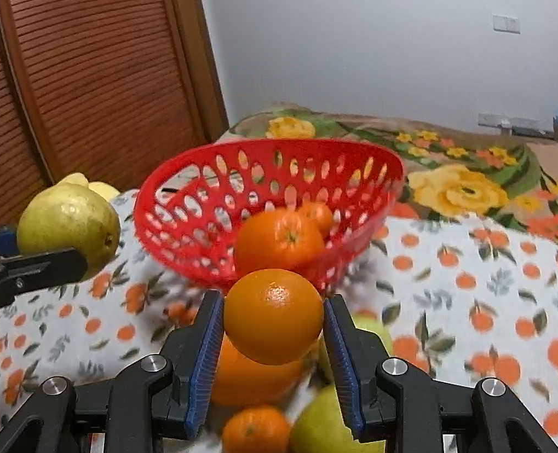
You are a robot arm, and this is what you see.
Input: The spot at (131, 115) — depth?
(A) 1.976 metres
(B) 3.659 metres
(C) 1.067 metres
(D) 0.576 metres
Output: (C)
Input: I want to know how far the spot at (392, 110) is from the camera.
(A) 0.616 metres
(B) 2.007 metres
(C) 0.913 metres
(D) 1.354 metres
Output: (B)
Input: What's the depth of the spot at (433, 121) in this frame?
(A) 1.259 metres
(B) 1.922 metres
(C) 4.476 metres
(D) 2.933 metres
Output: (B)
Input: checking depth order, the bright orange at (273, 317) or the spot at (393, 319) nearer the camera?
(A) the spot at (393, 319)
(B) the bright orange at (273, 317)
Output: (B)
